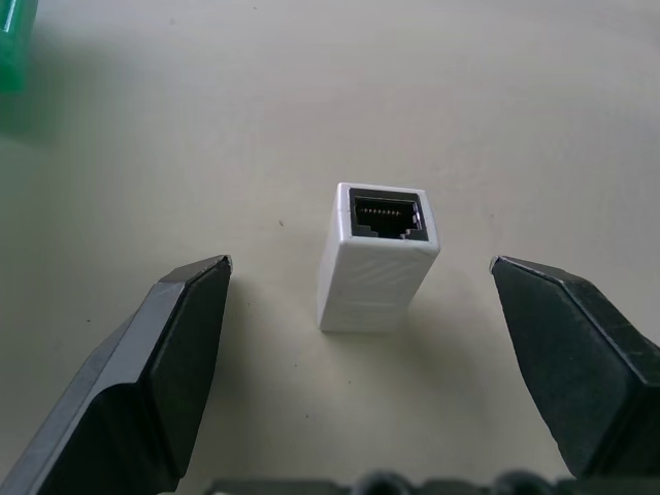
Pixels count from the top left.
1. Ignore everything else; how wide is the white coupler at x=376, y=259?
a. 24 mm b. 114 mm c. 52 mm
a
